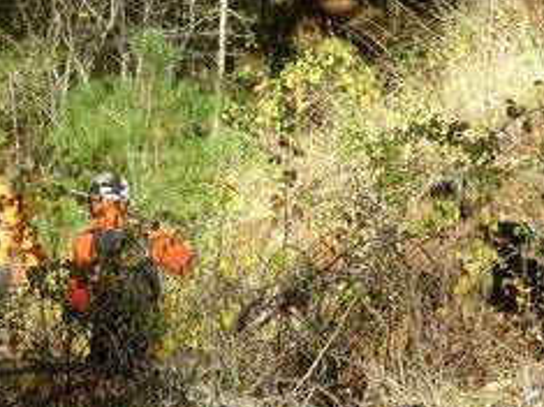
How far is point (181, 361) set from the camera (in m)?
4.62

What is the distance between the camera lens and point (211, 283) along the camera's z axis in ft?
16.3

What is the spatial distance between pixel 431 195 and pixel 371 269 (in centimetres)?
67

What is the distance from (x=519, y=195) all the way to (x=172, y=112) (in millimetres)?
8482

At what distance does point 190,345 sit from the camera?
4694mm

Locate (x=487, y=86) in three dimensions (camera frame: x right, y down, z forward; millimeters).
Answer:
(1560, -847, 9775)

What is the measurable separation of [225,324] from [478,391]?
1.04m

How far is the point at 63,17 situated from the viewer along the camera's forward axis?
1684cm

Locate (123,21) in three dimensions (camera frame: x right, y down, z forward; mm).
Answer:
(-1818, -2239, 16864)

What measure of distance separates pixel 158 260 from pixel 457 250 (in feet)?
3.92

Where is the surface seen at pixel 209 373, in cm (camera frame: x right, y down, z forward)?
(-21, 58, 468)

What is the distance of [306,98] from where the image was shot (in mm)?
6373

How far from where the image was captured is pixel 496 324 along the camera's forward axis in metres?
5.62

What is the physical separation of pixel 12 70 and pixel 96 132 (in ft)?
12.8

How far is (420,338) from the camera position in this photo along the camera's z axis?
5.28 meters

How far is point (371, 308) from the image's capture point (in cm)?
528

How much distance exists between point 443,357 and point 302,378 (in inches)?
26.4

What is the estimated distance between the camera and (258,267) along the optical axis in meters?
5.25
